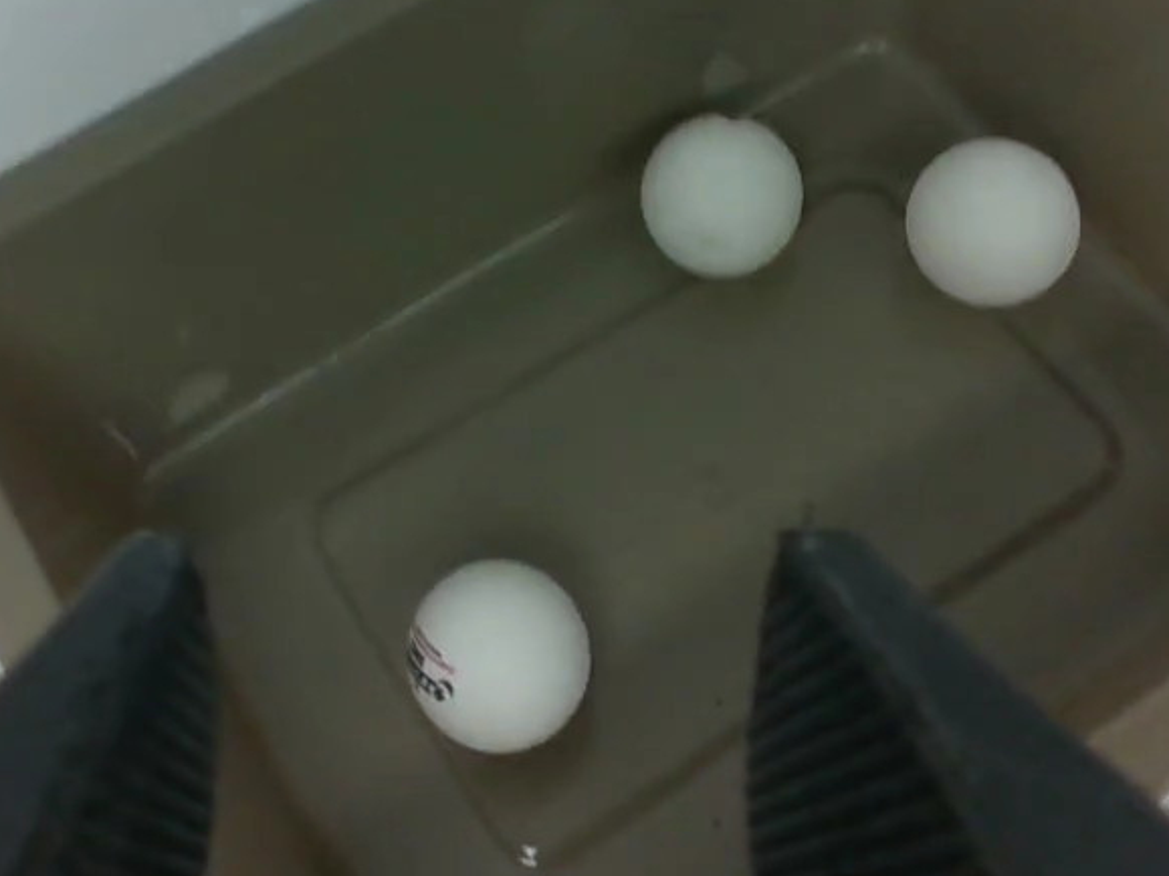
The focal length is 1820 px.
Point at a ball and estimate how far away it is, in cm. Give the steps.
Pixel: (501, 632)
Edges: (445, 577), (550, 735)
Span in the image = √((550 − 445)² + (735 − 577)²) = 190 px
Physical span ≈ 4.0 cm
Distance from the camera = focal length × physical span ÷ span in the image = 1820 × 4.0 ÷ 190 = 38.3 cm
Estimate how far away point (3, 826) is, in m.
0.080
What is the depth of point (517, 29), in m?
0.422
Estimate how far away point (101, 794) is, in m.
0.087
